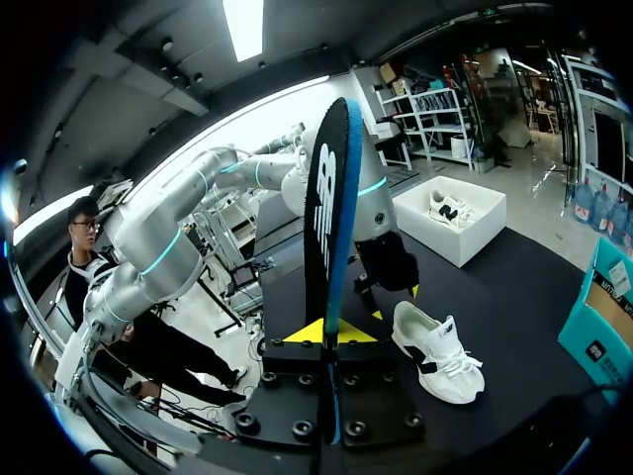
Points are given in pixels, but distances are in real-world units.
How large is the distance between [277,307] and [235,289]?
4.286 ft

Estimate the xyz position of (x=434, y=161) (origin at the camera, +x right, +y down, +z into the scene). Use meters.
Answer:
(2.067, -1.636, 3.568)

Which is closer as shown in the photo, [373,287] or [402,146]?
[373,287]

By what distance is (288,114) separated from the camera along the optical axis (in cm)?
387.2

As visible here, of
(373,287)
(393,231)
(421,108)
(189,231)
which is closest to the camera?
(393,231)

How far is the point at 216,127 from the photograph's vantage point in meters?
3.487

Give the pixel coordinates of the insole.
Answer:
(326, 218)

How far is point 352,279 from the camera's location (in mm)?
750

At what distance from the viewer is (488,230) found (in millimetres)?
552

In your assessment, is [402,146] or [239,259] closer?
[239,259]

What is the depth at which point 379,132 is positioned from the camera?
331.6 centimetres

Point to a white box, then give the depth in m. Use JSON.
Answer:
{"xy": [450, 213], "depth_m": 0.723}

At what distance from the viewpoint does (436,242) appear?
645 mm

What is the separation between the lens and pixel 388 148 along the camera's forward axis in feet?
11.243

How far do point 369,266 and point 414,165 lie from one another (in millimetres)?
4125

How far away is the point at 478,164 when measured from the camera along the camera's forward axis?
2.506 metres

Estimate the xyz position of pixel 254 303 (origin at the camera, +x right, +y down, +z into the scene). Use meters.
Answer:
(-0.767, 0.597, 1.920)

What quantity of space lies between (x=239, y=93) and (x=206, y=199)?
346.0 centimetres

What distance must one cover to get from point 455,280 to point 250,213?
4.242 m
